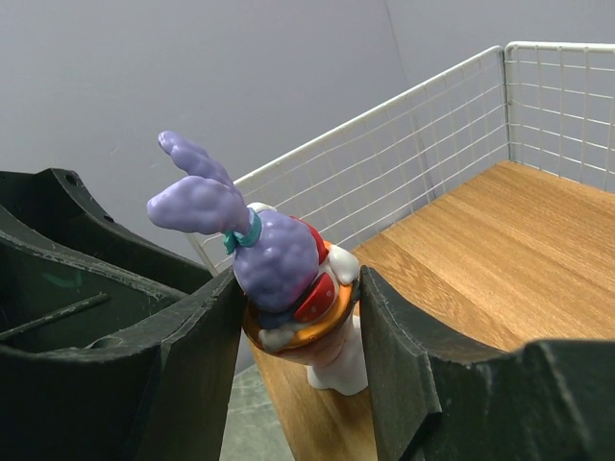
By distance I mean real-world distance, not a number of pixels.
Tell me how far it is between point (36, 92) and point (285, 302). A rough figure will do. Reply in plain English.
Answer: In the real scene, point (36, 92) and point (285, 302) are separated by 51 cm, point to point.
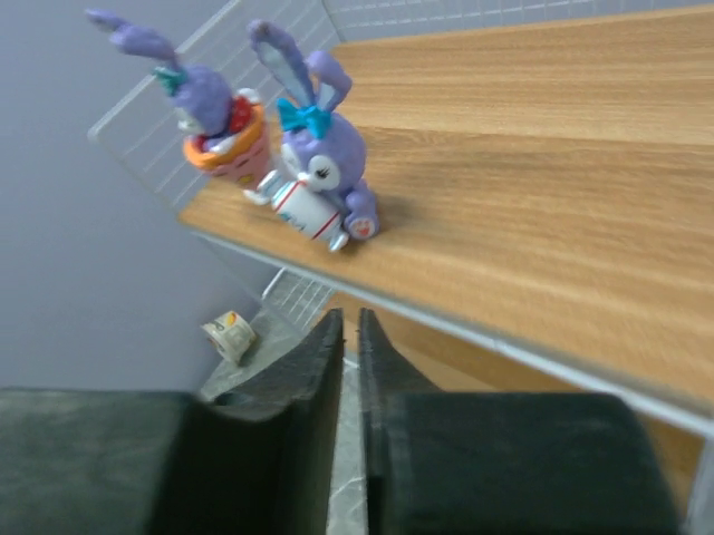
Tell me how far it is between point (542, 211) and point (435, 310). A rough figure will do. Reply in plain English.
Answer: In the real scene, point (542, 211) and point (435, 310) are separated by 6 cm, point to point.
